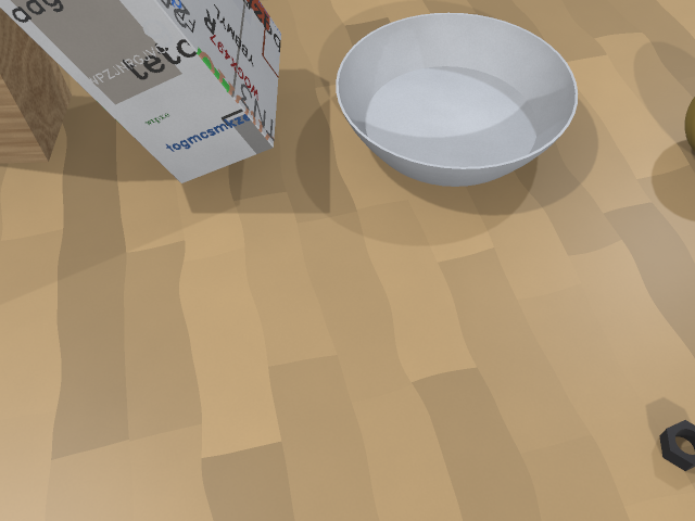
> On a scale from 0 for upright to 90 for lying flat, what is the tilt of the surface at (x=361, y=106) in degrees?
34
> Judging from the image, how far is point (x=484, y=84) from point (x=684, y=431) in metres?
0.182
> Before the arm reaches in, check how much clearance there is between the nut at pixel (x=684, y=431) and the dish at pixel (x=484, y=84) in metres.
0.110
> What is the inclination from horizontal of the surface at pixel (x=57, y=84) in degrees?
90
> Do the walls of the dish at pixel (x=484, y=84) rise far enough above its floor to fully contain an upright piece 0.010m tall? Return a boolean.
True
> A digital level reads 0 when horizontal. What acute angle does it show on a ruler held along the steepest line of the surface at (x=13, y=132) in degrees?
90
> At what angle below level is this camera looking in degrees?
54
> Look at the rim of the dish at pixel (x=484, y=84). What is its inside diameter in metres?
0.102
